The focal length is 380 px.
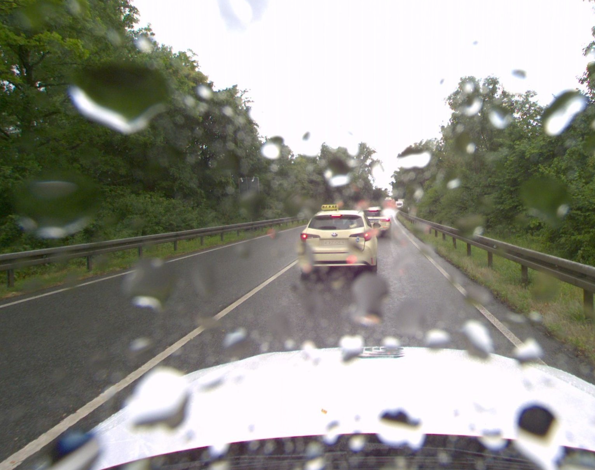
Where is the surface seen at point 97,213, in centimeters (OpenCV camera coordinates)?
(-704, -86, 1527)

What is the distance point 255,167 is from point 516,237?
20943 millimetres

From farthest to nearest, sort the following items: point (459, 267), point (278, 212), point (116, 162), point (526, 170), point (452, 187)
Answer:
1. point (278, 212)
2. point (452, 187)
3. point (116, 162)
4. point (526, 170)
5. point (459, 267)

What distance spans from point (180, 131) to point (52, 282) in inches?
585

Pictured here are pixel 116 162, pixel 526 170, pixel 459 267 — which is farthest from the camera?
pixel 116 162

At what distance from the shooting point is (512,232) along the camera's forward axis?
14.8 m

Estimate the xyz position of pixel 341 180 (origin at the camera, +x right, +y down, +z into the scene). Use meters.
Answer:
(8.16, -9.70, 67.19)

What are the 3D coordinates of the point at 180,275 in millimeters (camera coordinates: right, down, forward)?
(-2596, 891, 9469)

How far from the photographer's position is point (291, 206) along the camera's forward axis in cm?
3747

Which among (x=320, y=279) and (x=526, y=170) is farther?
(x=526, y=170)

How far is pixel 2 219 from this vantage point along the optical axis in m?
11.7

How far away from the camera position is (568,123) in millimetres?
11977

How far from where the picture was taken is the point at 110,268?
36.0ft

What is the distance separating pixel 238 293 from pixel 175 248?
26.5 feet

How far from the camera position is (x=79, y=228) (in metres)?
14.0

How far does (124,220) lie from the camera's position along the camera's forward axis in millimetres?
16533

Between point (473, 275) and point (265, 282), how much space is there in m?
4.25

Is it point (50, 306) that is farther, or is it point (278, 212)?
point (278, 212)

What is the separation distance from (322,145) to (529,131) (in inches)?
2076

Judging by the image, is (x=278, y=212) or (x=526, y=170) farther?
(x=278, y=212)

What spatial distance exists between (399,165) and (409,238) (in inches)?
1765

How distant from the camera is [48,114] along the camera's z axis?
15.0 m

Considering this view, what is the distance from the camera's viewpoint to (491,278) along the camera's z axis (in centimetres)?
673
